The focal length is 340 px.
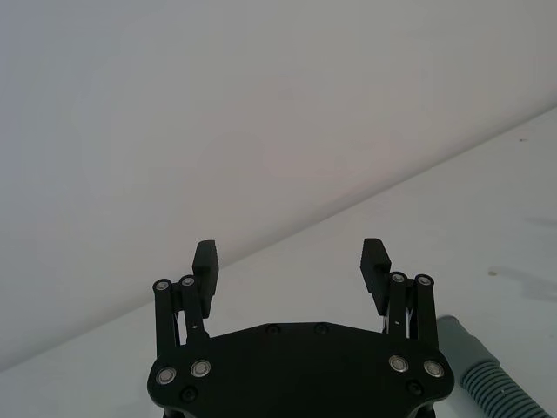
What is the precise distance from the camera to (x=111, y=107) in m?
0.26

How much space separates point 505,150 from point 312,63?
1.041 ft

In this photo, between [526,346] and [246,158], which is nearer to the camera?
[526,346]

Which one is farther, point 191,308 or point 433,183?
point 433,183

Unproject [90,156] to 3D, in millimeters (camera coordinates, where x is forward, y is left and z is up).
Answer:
(263, 145, 42)

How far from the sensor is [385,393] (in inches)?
3.40

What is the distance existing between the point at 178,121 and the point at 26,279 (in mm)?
180

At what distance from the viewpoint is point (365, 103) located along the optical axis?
374 millimetres

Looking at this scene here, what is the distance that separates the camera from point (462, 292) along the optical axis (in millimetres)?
262

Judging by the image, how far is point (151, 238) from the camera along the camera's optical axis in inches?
12.41

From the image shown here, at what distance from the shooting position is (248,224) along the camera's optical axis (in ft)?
1.19

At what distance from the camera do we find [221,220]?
13.59 inches

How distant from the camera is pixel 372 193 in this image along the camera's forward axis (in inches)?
17.32

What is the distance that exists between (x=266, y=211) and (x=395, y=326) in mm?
257

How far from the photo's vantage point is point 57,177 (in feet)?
0.84

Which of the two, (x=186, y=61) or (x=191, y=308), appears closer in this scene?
(x=191, y=308)

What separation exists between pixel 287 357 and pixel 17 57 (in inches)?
9.96

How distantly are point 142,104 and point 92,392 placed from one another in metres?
0.22

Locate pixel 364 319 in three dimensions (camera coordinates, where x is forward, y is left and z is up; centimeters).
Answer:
(25.4, -6.4, -8.1)

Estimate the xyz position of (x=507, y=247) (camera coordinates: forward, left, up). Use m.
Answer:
(0.301, -0.204, -0.033)

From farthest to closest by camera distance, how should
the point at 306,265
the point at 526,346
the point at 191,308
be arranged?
1. the point at 306,265
2. the point at 526,346
3. the point at 191,308

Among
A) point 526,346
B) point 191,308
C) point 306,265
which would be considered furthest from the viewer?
point 306,265

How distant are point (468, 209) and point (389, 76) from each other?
0.17m
